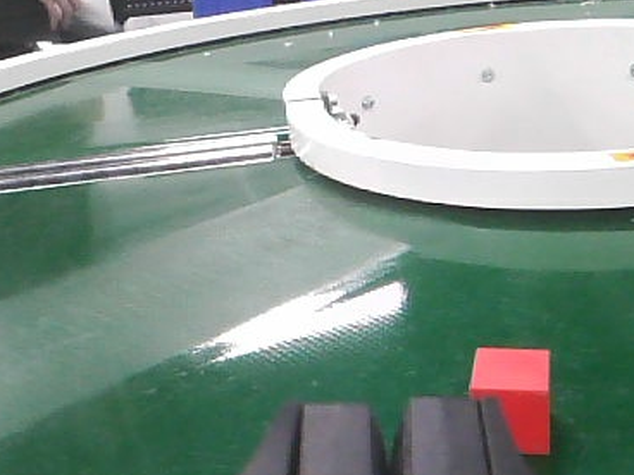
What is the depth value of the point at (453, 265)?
around 565 millimeters

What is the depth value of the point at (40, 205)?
around 794 millimeters

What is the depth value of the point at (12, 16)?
around 1559 millimeters

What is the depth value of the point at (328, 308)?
around 528 millimeters

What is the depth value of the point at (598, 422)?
around 388 millimeters

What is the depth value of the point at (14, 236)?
around 720 millimeters

